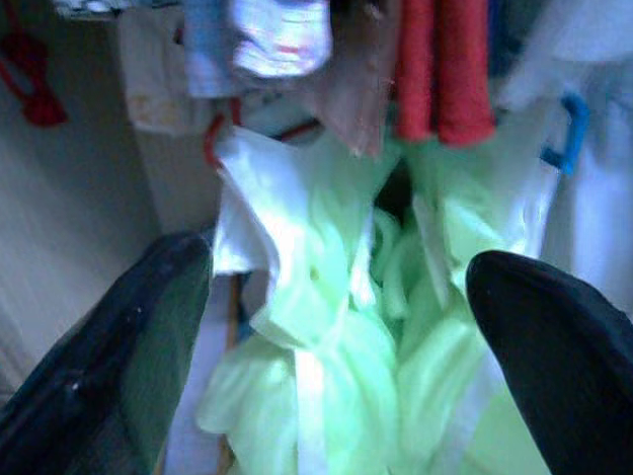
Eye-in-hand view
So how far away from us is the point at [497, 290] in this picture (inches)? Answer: The point at [497, 290] sits about 3.5 inches away.
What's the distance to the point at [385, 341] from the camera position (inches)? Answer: Close to 18.5 inches.
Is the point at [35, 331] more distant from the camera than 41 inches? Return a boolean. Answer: False
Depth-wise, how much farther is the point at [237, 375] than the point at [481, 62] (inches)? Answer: Something like 9.6 inches.
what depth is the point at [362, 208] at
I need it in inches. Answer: About 17.8 inches.
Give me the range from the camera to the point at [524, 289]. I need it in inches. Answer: It's about 3.2 inches away.
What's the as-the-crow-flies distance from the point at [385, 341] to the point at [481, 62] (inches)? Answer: My estimate is 13.2 inches.
